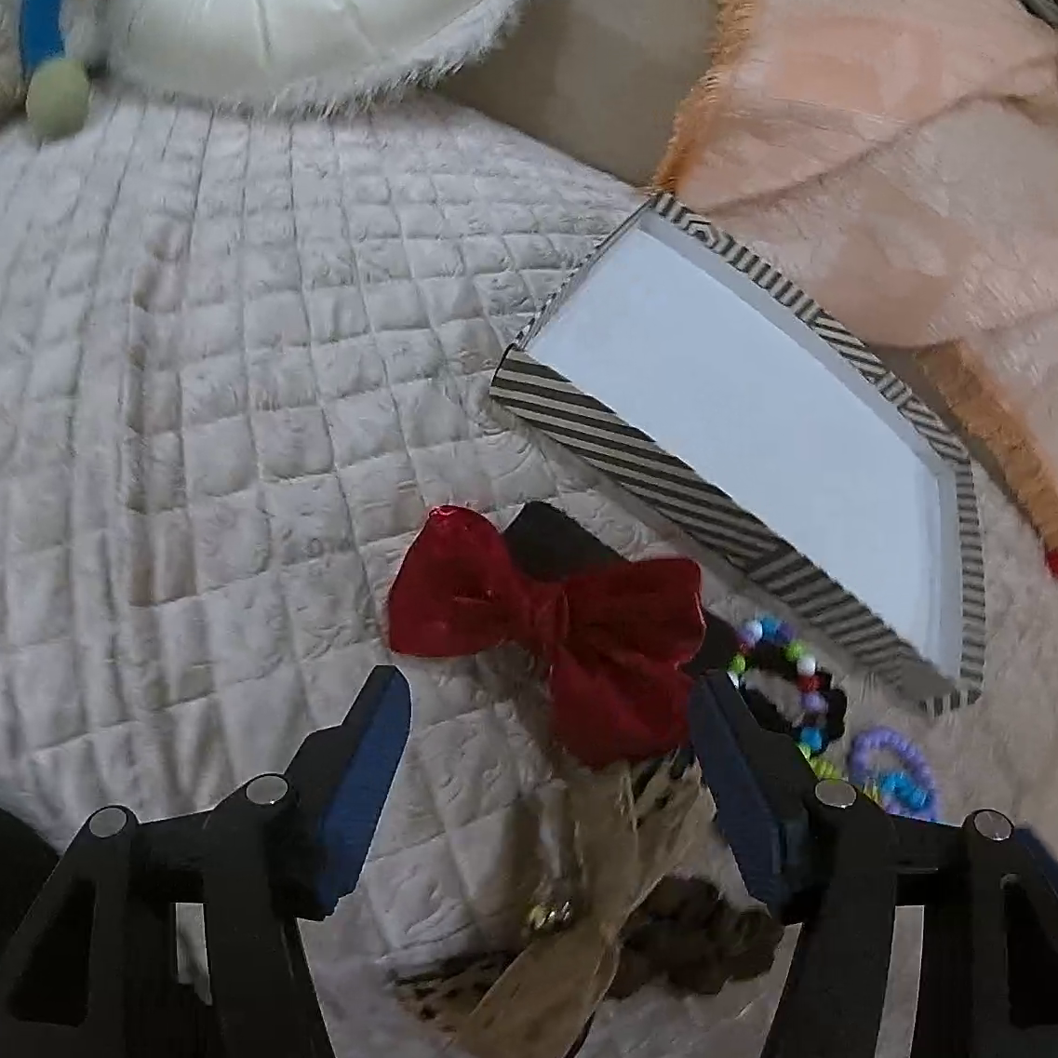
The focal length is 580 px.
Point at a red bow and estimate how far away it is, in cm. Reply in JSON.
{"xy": [613, 631], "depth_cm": 16.8}
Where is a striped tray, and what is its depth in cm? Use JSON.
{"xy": [526, 382], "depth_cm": 23.5}
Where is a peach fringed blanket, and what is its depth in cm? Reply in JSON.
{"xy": [970, 177], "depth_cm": 29.8}
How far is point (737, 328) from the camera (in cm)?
35.6
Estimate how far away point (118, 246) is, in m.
0.21
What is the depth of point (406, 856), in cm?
16.3
